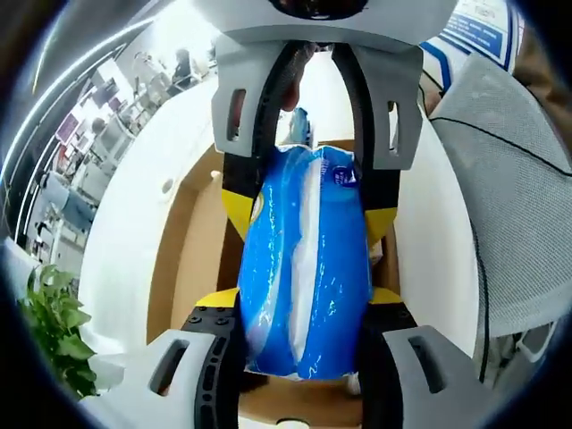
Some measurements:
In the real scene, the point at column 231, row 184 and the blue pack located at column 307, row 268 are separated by 6 cm, point to point.
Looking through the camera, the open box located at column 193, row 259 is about 23 cm away.
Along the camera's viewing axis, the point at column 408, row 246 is 21 cm out.
